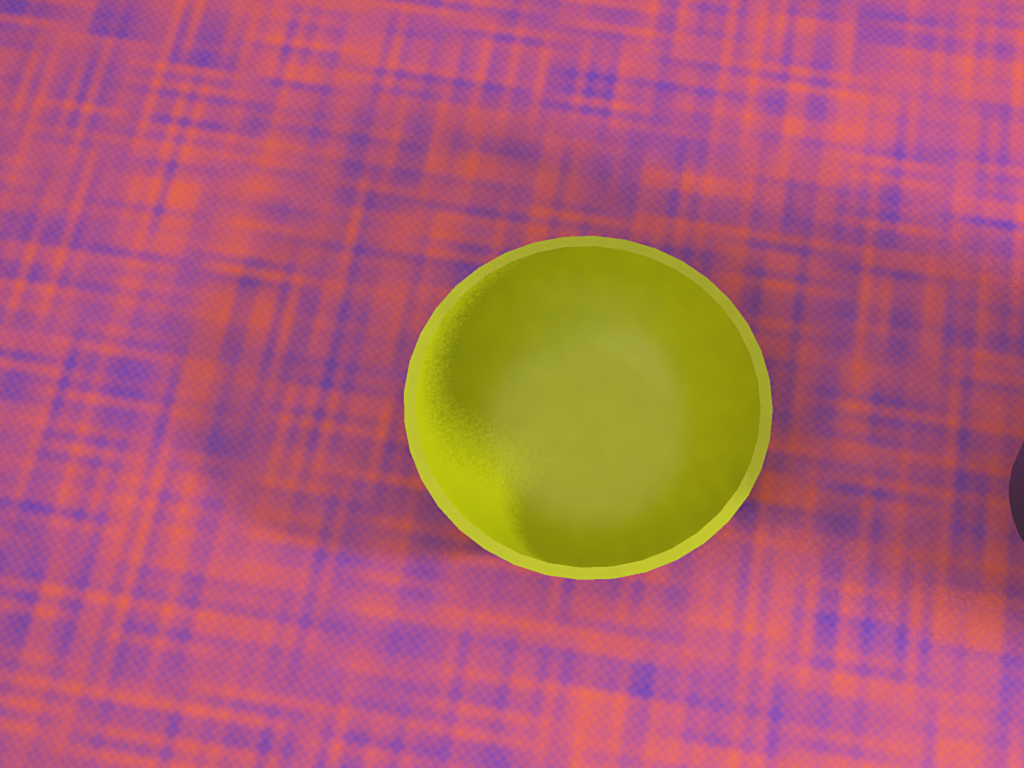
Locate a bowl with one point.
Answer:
(588,407)

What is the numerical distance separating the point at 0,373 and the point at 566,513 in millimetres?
162

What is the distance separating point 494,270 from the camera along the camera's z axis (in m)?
0.395

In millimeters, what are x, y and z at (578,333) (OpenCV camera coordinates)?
(18, -14, 414)

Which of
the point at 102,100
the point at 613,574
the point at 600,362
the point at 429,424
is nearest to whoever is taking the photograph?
the point at 613,574

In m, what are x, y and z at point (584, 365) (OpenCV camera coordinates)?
(0.020, -0.005, 0.413)

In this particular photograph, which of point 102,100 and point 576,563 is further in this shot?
point 102,100

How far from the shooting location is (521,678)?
38.6 centimetres

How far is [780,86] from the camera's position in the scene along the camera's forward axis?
45.1 centimetres

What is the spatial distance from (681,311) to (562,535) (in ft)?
0.222

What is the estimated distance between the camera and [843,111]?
1.467 feet

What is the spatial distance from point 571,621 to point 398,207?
13.1 centimetres

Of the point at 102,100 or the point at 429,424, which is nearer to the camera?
the point at 429,424

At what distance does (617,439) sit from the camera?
40.5 cm

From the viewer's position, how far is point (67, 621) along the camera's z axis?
0.393 meters

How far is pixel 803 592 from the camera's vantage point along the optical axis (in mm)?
393

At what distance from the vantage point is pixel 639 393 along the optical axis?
0.410 metres

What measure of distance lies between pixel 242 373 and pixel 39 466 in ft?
0.196
